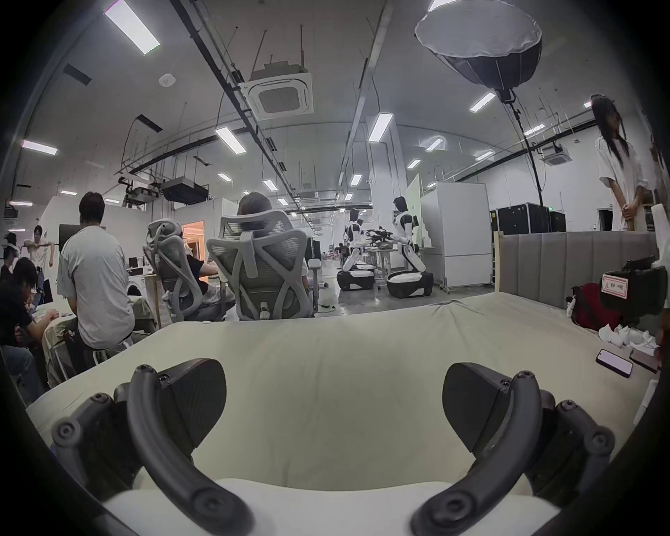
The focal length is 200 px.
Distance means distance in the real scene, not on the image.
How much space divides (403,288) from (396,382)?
2496mm

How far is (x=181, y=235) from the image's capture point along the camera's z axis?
1145 mm

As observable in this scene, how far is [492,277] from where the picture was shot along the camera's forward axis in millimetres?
2720

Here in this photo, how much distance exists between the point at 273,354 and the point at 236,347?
164 millimetres

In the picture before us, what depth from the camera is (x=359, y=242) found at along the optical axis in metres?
3.595

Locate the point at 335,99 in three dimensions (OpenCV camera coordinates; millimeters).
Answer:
(-21, -4564, 4111)

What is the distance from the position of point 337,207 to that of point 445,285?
17.944 feet

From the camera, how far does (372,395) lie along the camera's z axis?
1.243 feet

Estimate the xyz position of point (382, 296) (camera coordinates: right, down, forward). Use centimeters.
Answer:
(72.9, 43.2, 305.3)

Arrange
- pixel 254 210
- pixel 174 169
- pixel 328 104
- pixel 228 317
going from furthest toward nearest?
pixel 174 169 > pixel 328 104 > pixel 228 317 > pixel 254 210

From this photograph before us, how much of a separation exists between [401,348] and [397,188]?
19.300 feet

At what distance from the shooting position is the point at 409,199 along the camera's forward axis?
3.815 metres

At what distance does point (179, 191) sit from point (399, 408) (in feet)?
23.829

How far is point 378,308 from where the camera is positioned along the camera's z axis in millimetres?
2467

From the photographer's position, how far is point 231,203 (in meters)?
6.264

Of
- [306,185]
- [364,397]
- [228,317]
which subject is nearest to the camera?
[364,397]

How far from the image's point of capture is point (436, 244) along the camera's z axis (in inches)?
121.22

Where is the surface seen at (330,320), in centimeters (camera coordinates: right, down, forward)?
(-2.6, 24.0, 89.1)

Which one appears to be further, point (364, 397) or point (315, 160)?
point (315, 160)

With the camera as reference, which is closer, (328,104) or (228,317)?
(228,317)

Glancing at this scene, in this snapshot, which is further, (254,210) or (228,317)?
(228,317)

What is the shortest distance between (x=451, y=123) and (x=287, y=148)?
591.1 cm

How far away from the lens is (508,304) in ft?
2.431
